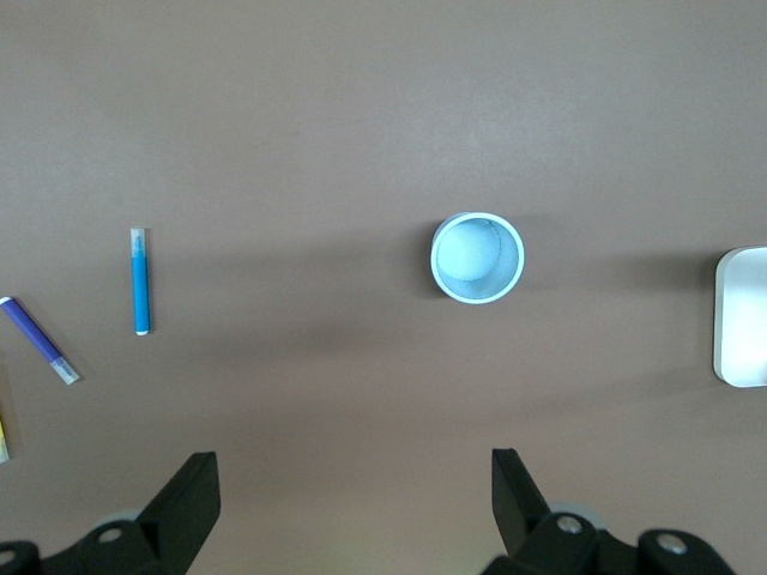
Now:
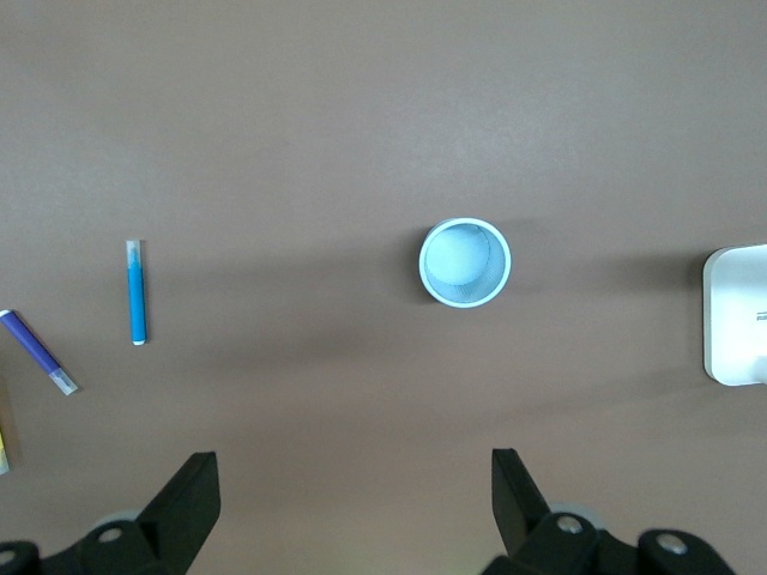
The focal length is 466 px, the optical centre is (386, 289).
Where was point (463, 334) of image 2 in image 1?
[471, 330]
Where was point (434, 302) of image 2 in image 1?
[444, 297]
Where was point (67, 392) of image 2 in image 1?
[68, 381]
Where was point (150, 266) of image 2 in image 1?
[154, 255]
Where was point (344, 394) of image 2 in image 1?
[349, 389]
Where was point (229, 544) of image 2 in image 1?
[230, 536]
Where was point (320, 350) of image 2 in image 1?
[326, 343]
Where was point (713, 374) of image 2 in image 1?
[722, 375]
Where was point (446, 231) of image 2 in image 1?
[458, 226]
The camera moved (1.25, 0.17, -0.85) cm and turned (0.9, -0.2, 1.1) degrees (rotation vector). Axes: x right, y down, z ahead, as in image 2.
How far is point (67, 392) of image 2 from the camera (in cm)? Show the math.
Match in image 1: (68, 381)
Lens distortion: small
Without the rotation = (68, 381) rotated by (-0.9, 0.2, -1.1) degrees = (71, 394)
Shift in x = 71 - 67 = 4 px, too small to triangulate
Depth by eye: about 60.0 cm
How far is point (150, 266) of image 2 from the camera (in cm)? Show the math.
Match in image 1: (154, 255)
Lens distortion: small
Without the rotation = (154, 255) rotated by (-0.9, 0.2, -1.1) degrees = (156, 267)
Shift in x = 156 - 150 = 6 px, too small to triangulate
Depth by eye: about 57.0 cm
